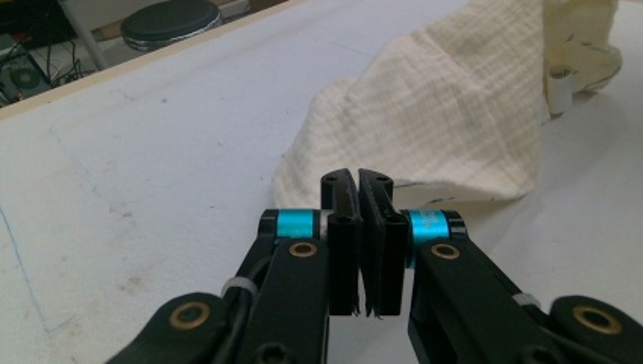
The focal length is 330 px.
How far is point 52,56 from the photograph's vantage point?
1.489m

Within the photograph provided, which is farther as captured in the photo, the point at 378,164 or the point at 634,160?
the point at 634,160

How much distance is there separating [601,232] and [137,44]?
1194 mm

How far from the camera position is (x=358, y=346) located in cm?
15.1

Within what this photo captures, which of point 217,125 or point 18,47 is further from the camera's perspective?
point 18,47

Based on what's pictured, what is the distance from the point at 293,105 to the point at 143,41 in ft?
3.092

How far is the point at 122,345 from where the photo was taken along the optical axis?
15.7 cm

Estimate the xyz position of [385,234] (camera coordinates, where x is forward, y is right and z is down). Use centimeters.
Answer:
(7.8, 1.6, 1.3)

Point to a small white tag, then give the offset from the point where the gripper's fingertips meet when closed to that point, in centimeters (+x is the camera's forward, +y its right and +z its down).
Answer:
[560, 87], offset (13.8, 17.4, -7.9)

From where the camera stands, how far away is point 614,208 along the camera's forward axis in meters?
0.200

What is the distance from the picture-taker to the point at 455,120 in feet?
0.640

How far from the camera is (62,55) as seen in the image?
59.61 inches

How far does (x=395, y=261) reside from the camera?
0.259 ft

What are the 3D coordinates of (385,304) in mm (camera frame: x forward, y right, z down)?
(81, 16, 30)

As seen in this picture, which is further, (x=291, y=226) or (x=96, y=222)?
(x=96, y=222)

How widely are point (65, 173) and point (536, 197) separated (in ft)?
1.113

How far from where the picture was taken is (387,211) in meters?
0.083

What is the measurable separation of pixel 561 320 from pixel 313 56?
36.0 cm
